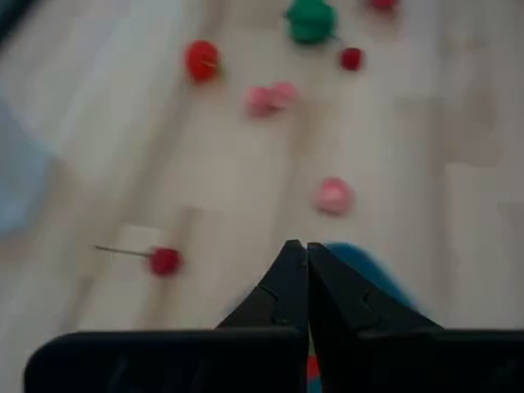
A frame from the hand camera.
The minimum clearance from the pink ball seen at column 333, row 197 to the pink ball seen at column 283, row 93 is 93 mm.
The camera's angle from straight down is 29°.
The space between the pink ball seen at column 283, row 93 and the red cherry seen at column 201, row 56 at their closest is 70 mm.
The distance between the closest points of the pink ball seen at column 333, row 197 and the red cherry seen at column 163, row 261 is 119 mm.
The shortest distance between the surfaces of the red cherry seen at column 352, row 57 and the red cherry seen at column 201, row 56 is 129 mm.
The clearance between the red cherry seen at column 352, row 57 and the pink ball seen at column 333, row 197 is 144 mm.
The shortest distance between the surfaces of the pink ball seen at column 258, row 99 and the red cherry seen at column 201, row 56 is 48 mm.
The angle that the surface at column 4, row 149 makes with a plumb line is 11°.
